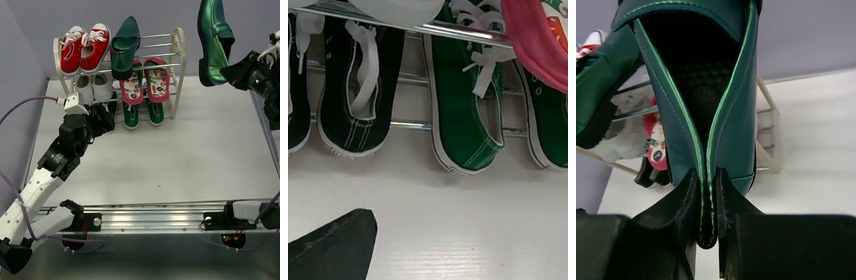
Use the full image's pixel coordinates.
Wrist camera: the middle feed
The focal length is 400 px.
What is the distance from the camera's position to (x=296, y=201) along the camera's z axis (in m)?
0.398

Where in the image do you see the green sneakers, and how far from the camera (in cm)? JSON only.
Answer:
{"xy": [476, 105], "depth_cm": 39.6}

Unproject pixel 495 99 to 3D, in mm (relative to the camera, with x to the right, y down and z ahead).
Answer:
(68, -40, 402)

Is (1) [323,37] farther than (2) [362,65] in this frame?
Yes

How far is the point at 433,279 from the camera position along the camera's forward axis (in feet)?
1.331

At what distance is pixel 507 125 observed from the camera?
495mm

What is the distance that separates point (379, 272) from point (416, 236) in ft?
0.168

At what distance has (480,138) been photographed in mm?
378

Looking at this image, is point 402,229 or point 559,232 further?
point 559,232

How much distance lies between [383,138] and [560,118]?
190 mm

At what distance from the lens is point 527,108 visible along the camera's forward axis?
0.480m

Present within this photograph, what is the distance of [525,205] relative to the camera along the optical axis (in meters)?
0.470

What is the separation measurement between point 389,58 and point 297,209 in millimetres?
167

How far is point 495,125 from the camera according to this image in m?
0.393

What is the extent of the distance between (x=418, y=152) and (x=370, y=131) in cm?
10.1

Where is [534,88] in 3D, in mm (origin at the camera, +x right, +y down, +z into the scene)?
(126, -61, 466)

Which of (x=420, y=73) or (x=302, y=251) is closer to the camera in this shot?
(x=302, y=251)

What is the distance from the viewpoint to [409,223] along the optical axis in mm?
421
